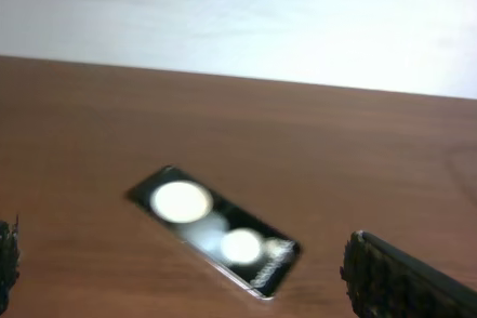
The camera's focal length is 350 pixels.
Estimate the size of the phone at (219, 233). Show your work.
True size ≈ 16.9 cm
Opposite edges: (140, 183), (285, 275)
Size in the image = √((285 - 140)² + (275 - 183)²) = 172 px
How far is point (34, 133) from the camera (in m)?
0.44
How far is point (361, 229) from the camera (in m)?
0.35
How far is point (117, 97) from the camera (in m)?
0.54
